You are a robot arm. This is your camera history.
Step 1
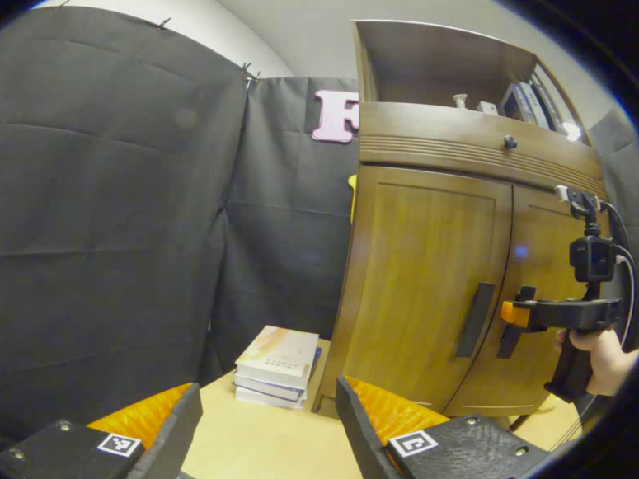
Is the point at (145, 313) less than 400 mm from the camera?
No.
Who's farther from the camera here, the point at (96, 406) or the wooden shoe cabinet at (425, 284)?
The point at (96, 406).
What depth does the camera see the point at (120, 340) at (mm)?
~755 mm.
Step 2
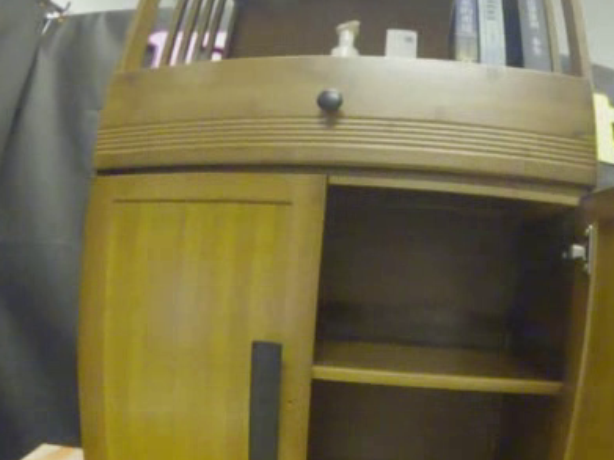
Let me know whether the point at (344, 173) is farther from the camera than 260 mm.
Yes.
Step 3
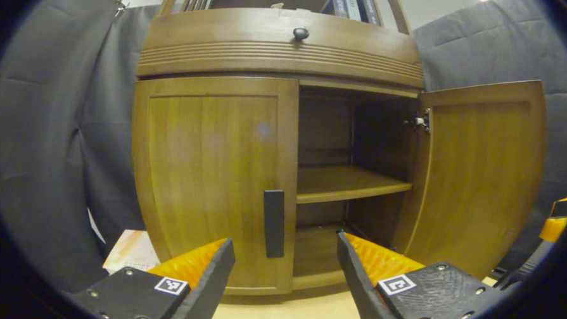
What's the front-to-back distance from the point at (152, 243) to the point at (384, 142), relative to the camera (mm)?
~217 mm.
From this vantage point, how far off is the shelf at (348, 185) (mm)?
~439 mm.
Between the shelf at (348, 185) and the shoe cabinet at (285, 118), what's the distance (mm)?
~235 mm.
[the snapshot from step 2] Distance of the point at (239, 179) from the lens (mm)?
~553 mm.
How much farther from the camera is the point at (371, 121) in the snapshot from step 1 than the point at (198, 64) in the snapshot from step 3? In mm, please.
192 mm.
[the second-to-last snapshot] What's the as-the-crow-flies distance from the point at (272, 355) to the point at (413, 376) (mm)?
~157 mm.
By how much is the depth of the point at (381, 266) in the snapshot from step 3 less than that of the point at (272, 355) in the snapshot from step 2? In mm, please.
400 mm.
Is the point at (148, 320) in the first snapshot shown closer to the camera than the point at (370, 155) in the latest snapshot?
No.
